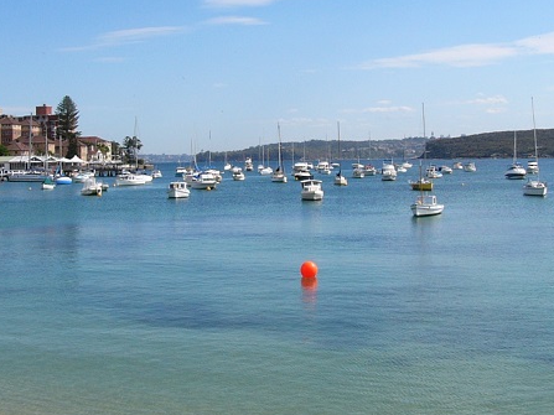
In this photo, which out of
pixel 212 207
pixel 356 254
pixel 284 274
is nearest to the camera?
pixel 284 274

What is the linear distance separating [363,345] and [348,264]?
15550 millimetres

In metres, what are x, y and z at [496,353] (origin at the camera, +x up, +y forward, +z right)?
(-3.43, 19.42, 5.15)

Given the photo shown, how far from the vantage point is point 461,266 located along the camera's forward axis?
1375 inches

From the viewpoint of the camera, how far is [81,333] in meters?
21.6

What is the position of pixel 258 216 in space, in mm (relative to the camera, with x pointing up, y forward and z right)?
(-717, 65865, -1532)

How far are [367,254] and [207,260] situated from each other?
787 cm

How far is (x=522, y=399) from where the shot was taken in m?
15.9

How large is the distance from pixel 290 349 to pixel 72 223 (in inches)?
1718

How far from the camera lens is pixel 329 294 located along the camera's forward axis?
90.7 feet

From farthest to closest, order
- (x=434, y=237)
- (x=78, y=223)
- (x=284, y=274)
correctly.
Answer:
(x=78, y=223)
(x=434, y=237)
(x=284, y=274)

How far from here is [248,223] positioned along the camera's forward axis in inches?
2305

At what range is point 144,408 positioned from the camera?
15291mm

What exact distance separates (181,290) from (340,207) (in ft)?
157

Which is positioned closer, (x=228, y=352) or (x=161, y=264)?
(x=228, y=352)

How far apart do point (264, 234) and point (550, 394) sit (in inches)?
1353

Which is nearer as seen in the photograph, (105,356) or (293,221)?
(105,356)

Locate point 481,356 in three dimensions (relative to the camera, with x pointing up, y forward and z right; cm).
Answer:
(-345, 1918, 474)

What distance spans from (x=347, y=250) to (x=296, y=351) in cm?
2164

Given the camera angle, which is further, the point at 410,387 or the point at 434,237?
the point at 434,237

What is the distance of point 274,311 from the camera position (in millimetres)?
24606

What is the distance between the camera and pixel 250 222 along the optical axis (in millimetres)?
59594

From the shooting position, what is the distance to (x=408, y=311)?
80.6 ft
